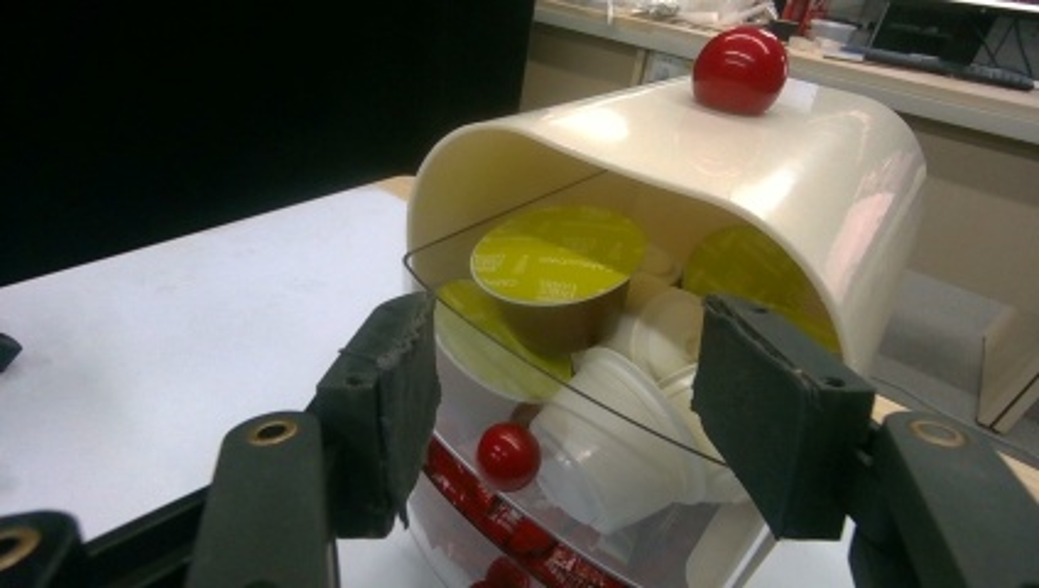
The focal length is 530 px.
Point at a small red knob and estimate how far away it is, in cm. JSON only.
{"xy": [508, 452], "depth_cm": 13.3}
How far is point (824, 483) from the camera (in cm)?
7.1
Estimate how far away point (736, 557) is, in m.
0.118
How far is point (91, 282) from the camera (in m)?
0.392
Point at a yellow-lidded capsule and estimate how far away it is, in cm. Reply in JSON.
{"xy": [557, 263], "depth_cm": 15.8}
